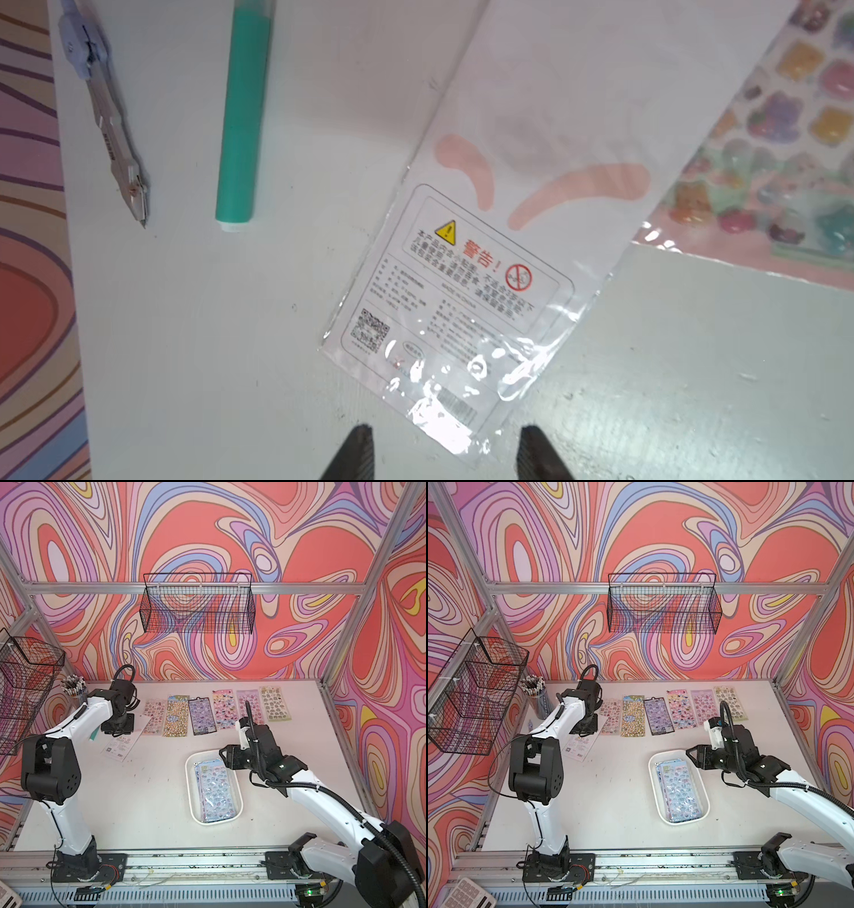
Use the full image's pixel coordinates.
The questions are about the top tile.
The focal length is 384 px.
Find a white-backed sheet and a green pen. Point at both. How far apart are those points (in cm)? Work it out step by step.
White-backed sheet: pixel (514, 164), depth ≈ 16.5 cm
Green pen: pixel (242, 92), depth ≈ 18.1 cm
Offset in the image plane ≈ 13.0 cm
Depth offset = 18.1 − 16.5 = 1.6 cm
Straight-line distance = √(offset in the image plane² + depth offset²) = √(13.0² + 1.6²) = 13.1 cm
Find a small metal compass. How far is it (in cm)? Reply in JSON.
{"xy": [99, 92], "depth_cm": 20.8}
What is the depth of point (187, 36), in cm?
19.5
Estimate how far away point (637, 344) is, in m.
0.165
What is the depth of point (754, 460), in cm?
16.1
